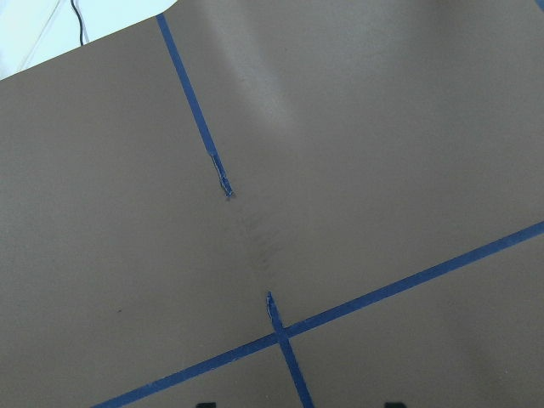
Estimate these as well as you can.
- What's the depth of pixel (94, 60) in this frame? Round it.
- ~48 cm
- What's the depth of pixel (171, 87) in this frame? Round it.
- ~46 cm
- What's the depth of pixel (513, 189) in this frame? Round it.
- ~39 cm
